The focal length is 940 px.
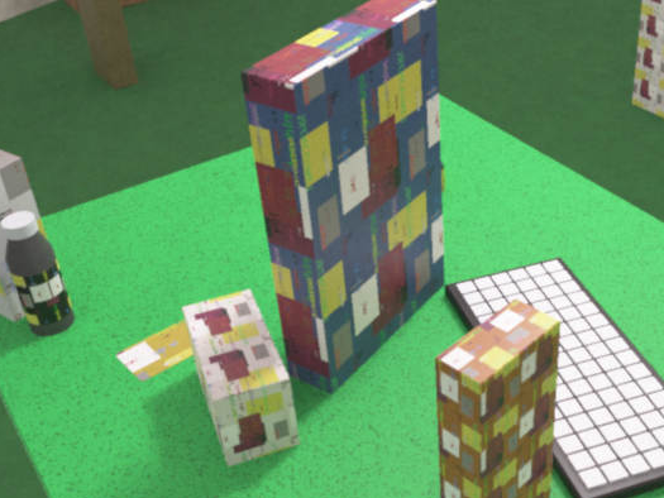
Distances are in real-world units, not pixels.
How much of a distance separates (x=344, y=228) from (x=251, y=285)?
242mm

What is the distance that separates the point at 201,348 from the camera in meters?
0.804

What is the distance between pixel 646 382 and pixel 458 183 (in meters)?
0.405

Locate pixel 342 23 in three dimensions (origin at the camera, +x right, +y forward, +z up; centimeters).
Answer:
(0.8, 77.2, 18.4)

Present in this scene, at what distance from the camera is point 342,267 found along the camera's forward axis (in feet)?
2.634

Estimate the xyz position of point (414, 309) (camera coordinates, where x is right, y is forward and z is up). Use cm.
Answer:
(8.2, 93.2, -6.0)

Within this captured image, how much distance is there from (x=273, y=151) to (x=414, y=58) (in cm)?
15.9

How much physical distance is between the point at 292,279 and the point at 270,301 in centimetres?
18.1

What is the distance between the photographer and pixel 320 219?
2.482 ft

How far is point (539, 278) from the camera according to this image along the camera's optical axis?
3.073 feet

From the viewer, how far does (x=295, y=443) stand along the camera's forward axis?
80.3 cm

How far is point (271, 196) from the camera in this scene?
0.761m

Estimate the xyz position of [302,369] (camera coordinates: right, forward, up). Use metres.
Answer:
(-0.026, 0.860, -0.110)

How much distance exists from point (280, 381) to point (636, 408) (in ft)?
0.982

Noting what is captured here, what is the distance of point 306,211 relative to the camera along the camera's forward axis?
743mm

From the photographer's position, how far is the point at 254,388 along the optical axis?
0.757 m

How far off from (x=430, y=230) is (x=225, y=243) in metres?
0.269

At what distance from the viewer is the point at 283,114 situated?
702 millimetres
